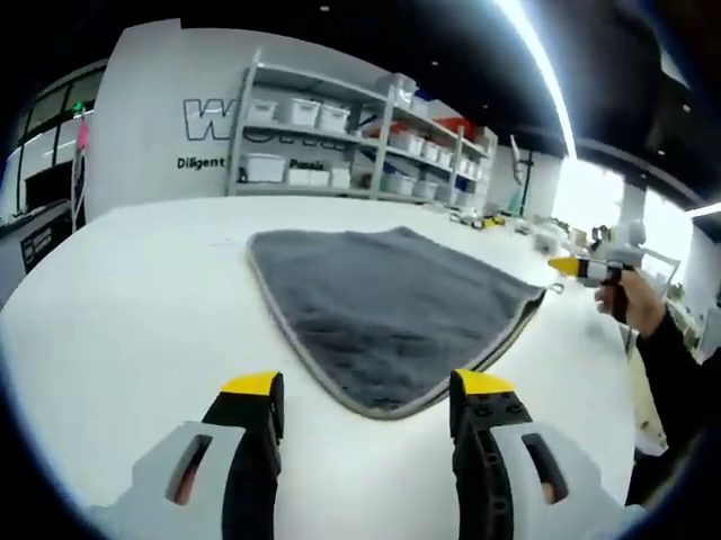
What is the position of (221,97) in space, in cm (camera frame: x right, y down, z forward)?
(-142.9, -172.4, 158.3)

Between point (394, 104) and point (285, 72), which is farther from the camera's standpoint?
point (394, 104)

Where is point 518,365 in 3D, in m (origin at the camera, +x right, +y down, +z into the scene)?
(0.147, 0.091, 0.182)

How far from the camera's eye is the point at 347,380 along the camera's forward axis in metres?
0.139

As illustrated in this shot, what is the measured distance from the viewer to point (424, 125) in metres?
2.719

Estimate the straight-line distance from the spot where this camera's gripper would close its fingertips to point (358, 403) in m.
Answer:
0.029

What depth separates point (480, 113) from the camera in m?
3.458

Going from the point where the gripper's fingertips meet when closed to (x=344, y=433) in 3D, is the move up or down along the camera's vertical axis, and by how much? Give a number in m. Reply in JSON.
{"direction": "down", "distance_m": 0.041}

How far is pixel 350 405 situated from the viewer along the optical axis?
12.8 centimetres

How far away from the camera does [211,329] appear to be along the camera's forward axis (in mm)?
166

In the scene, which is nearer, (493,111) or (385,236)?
(385,236)

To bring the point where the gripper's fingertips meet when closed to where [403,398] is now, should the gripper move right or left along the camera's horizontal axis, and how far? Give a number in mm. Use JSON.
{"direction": "right", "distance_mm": 26}

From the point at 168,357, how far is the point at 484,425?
19.6cm

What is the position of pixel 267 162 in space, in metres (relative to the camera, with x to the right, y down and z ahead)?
(-0.909, -1.006, 1.941)

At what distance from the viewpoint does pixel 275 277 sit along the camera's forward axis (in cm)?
24.3

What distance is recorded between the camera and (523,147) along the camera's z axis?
4.113 meters

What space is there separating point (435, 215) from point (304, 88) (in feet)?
6.603

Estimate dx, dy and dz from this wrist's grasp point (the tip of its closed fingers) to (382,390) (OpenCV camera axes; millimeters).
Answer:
(13, 24, 9)

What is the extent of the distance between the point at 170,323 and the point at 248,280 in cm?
11.0

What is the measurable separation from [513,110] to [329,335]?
4.801 meters

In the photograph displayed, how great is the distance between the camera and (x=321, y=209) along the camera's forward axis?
2.509 ft

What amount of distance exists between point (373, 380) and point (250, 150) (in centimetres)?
257.4

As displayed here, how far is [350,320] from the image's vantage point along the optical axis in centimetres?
19.1

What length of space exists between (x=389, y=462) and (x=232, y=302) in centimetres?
19.5

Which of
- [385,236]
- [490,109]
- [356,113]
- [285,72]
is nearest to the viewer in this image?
[385,236]

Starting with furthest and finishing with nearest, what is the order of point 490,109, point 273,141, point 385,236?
point 490,109, point 273,141, point 385,236

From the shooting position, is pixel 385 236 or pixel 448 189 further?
pixel 448 189
